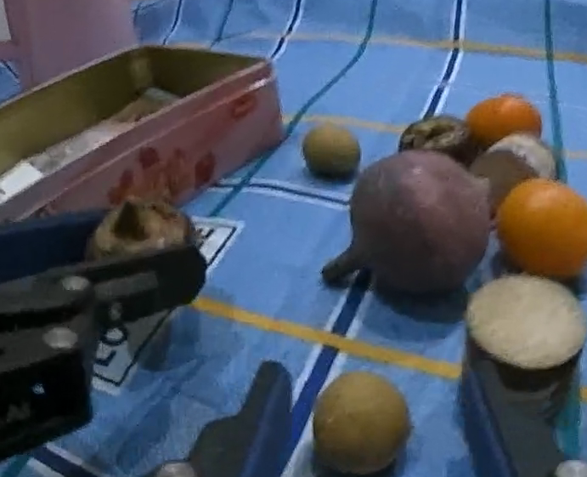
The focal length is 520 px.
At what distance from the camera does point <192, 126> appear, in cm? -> 24.1 cm.
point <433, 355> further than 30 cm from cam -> No.
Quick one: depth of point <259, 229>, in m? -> 0.221 m.
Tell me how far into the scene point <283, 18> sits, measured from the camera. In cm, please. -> 46.6 cm.
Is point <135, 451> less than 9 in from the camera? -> Yes.
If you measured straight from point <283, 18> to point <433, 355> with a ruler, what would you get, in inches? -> 15.8 in.
